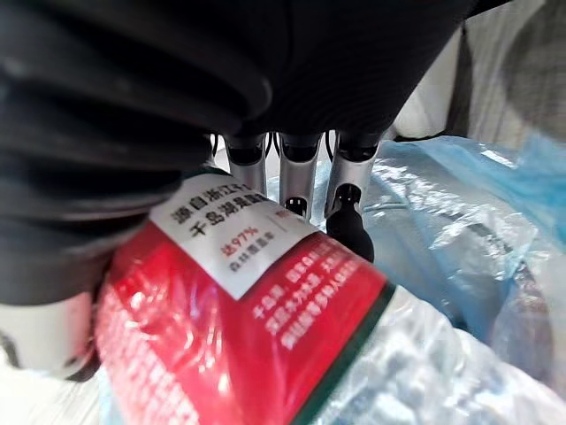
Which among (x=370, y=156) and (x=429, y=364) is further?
(x=370, y=156)

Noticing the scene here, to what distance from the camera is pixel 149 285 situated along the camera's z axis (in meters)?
0.07

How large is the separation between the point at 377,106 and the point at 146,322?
3.20 inches

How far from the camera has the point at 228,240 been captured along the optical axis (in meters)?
0.07

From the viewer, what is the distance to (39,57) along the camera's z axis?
0.118ft

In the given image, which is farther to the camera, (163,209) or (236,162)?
(236,162)

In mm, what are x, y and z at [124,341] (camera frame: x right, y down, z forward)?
(-39, 31, 69)

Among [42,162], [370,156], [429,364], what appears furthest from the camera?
[370,156]

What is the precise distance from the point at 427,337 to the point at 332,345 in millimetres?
26

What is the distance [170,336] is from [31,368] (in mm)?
47

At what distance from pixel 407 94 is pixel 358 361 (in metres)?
0.07

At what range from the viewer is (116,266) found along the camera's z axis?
0.07m

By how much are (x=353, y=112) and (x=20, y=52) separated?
0.216ft

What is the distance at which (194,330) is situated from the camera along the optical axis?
6.4 cm

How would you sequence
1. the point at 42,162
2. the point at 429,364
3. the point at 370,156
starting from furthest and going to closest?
the point at 370,156 → the point at 429,364 → the point at 42,162

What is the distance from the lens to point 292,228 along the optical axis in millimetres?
78

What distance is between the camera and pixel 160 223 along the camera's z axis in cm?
7.4

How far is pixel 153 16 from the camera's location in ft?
0.12

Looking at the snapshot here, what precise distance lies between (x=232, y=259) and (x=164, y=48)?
0.155ft

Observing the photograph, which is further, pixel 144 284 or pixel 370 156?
pixel 370 156

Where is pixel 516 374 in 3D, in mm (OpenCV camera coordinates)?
(64, 40, 68)

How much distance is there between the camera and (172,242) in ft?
0.23

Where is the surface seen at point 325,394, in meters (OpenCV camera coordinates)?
(0.011, 0.038, 0.059)
